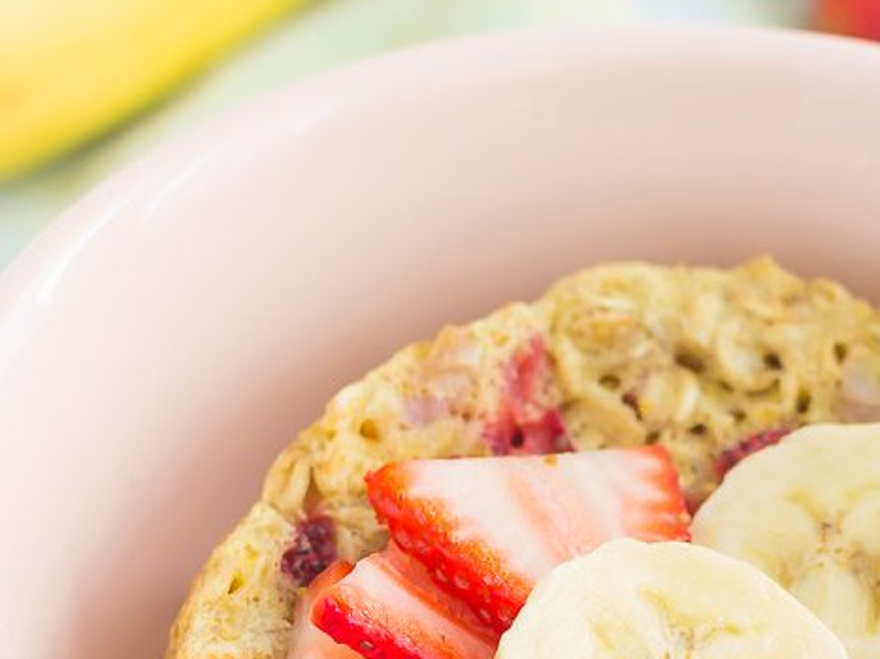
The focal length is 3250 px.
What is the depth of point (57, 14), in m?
0.371
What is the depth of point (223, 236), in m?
0.301
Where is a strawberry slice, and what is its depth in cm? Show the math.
Pixel: (521, 516)
Opposite edges: (391, 530), (679, 494)
Size in the image = √((679 - 391)² + (530 - 494)²) = 290 px
Real size ≈ 2.5 cm
Distance = focal length × real size / size in the image = 3250 × 2.5 / 290 = 28.0 cm
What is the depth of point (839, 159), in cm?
31.0
